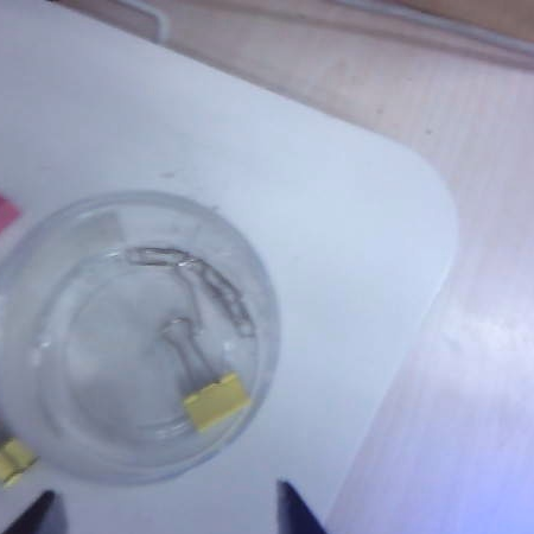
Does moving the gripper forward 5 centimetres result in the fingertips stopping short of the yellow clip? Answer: yep
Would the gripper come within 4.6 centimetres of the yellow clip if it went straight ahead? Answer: nope
